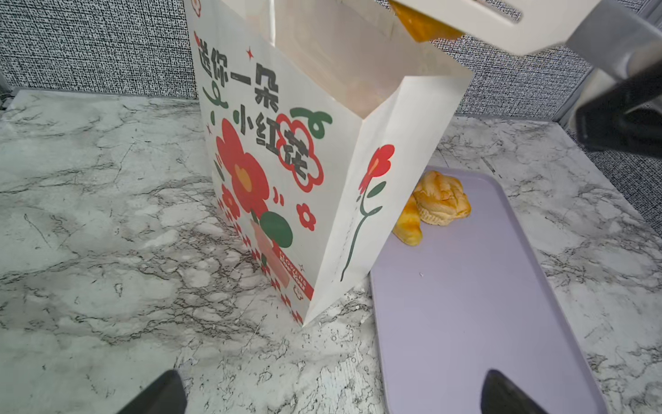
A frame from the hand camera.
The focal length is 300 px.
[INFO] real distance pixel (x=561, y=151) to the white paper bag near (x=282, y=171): 726 mm.
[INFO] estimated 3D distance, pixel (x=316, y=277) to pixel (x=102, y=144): 406 mm.
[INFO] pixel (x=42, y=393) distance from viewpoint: 269 mm.
